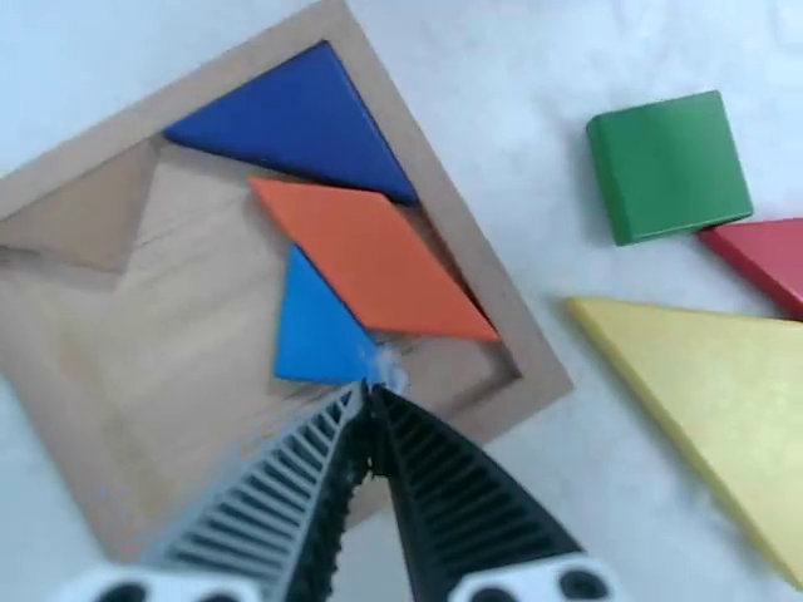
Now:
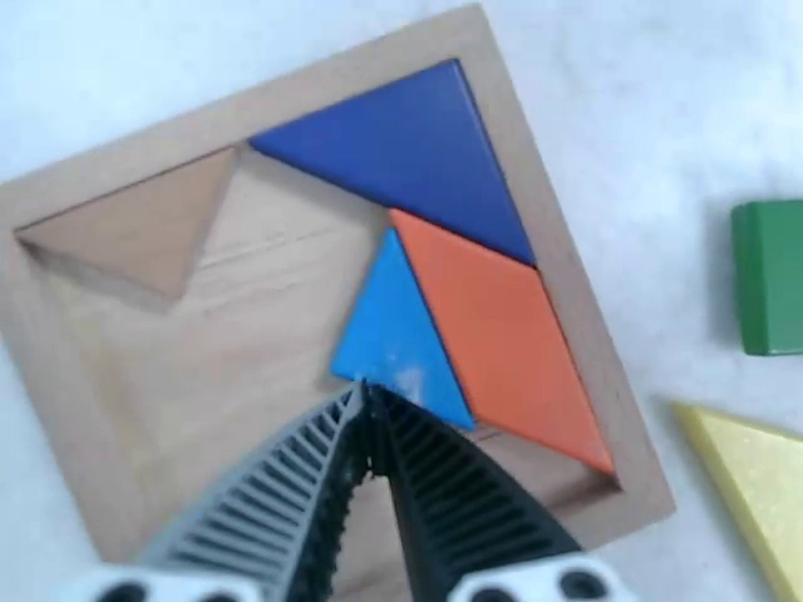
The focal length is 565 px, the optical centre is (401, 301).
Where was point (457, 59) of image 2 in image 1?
[327, 41]
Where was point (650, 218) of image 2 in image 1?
[515, 146]
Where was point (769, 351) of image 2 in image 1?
[632, 238]
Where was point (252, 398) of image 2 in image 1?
[197, 349]
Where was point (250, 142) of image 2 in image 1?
[164, 135]
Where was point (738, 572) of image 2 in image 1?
[651, 440]
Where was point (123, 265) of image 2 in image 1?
[71, 251]
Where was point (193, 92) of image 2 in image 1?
[114, 104]
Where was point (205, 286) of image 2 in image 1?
[143, 261]
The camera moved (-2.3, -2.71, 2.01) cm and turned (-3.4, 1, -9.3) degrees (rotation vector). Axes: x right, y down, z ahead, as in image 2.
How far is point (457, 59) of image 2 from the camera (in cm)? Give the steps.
Same point in image 1: (327, 41)
Lens distortion: small
Without the rotation = (327, 41) rotated by (3.4, -1, 9.3) degrees = (362, -11)
Shift in x = 362 - 457 = -95 px
Pixels from centre = 362 - 401 = -39 px
Depth = (focal length × move right - pixels from centre × move ahead) / shift = (565 × (-2.3) - (-39) × 2.01) / (-95) = (-1299.5 - (-78.39)) / (-95) = -1221.11 / (-95) = 12.9 cm
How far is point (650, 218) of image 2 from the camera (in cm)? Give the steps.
Same point in image 1: (515, 146)
Lens distortion: small
Without the rotation = (515, 146) rotated by (3.4, -1, 9.3) degrees = (533, 130)
Shift in x = 533 - 650 = -117 px
Pixels from centre = 533 - 401 = 132 px
Depth = (focal length × move right - pixels from centre × move ahead) / shift = (565 × (-2.3) - 132 × 2.01) / (-117) = (-1299.5 - 265.32) / (-117) = -1564.82 / (-117) = 13.4 cm
